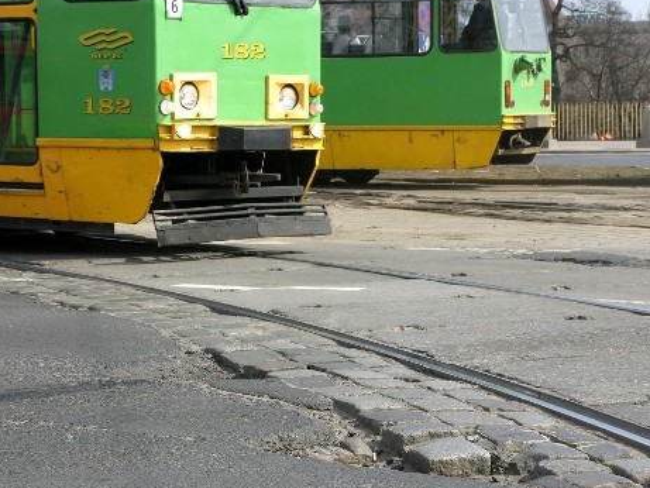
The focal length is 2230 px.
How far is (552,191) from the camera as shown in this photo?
2976cm

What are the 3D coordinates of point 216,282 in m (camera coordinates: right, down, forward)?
(-0.77, 0.27, 15.81)

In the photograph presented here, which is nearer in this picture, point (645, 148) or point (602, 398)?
point (602, 398)

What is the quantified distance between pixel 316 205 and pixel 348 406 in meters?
9.84

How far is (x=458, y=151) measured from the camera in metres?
28.6

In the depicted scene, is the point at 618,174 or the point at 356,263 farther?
the point at 618,174

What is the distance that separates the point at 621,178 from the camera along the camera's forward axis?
3137 centimetres

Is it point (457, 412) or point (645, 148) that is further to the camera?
point (645, 148)

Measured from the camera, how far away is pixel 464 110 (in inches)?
1126

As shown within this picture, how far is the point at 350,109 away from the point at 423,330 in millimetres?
16817

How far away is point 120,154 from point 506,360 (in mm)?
7620

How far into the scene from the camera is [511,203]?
86.1ft

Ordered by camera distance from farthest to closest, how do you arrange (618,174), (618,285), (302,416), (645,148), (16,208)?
(645,148) > (618,174) > (16,208) > (618,285) > (302,416)

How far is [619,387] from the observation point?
9832mm

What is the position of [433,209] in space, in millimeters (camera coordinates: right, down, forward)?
(1249, -398, 25695)

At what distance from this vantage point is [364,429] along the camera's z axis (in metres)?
8.88

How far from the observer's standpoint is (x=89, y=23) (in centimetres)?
1799

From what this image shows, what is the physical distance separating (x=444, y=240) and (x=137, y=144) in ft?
12.2

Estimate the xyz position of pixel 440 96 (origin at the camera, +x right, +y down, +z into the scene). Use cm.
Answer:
(149, -190, 2874)

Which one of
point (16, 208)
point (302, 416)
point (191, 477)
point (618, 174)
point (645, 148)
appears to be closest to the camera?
point (191, 477)

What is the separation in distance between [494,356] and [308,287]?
14.0ft

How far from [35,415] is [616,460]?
8.19 ft

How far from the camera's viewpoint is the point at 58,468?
782 cm
